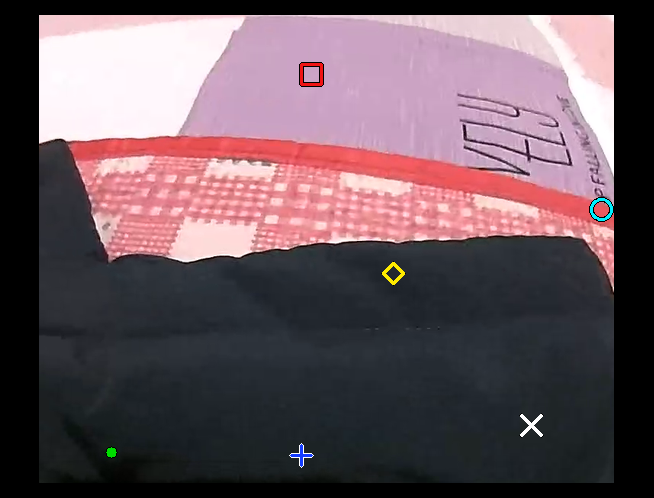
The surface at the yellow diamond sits 0.147 m from the camera.
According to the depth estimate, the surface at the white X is 0.112 m from the camera.
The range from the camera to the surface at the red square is 0.366 m.
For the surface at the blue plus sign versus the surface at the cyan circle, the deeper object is the surface at the cyan circle.
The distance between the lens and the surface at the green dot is 0.104 m.
